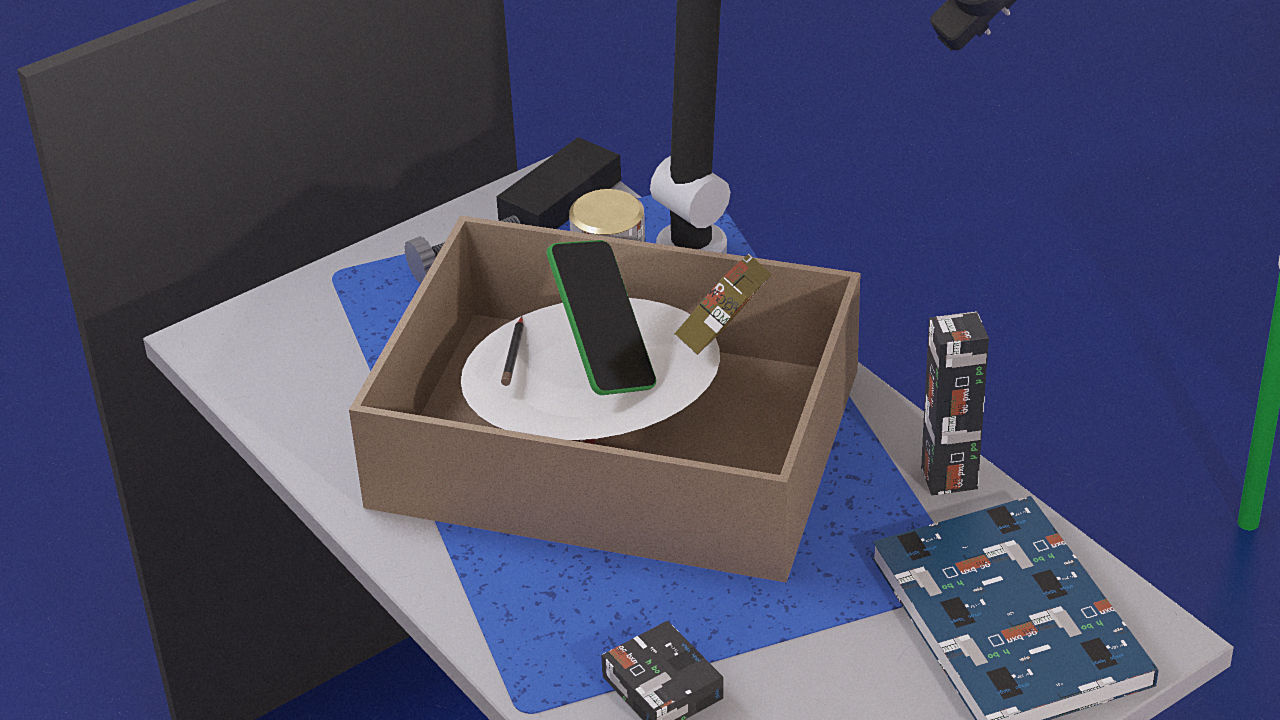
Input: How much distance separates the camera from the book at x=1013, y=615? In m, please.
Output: 2.05 meters
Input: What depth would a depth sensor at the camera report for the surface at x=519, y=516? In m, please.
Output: 2.16 meters
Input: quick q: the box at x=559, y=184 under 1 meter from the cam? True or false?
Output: false
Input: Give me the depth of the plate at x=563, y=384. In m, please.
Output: 2.23 meters
